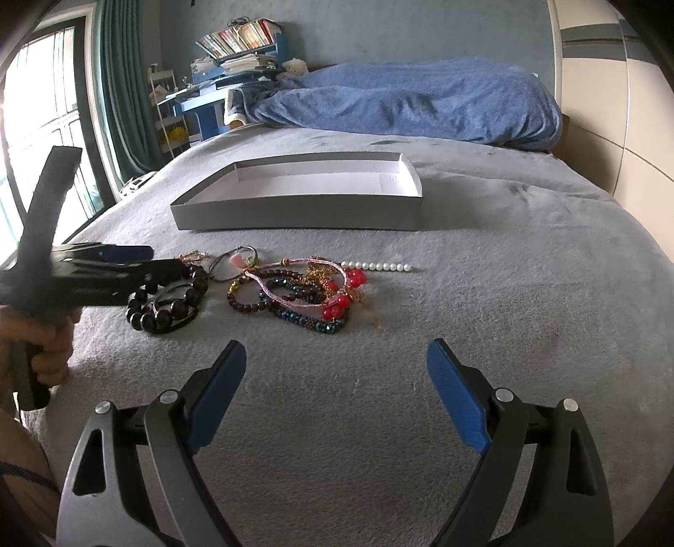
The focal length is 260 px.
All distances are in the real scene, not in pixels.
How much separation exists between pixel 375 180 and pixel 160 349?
0.338 m

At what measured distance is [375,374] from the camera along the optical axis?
13.4 centimetres

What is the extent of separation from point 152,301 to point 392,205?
0.237 m

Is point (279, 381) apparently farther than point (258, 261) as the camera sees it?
No

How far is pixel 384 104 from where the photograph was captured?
79.1 centimetres

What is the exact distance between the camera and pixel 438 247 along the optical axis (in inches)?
8.76

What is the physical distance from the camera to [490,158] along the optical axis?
20.14 inches

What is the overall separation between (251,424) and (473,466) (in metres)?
0.113

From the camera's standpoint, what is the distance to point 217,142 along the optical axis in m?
0.725

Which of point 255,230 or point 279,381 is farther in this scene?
point 255,230

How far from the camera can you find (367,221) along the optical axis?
24.6cm

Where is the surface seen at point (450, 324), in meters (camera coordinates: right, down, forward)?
(0.076, 0.032, 0.156)

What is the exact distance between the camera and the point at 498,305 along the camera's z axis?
16.3cm

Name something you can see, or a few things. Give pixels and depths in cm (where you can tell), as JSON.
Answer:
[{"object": "black bead bracelet", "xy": [169, 305]}, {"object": "empty grey box lid", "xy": [295, 215], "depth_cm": 25.2}, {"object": "blue duvet", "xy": [413, 101], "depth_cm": 76.5}, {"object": "pearl strand", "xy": [377, 266]}]

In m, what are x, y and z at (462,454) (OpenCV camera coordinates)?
(0.061, 0.085, 0.090)

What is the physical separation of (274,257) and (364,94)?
2.983 ft

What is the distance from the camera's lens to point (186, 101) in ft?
4.085
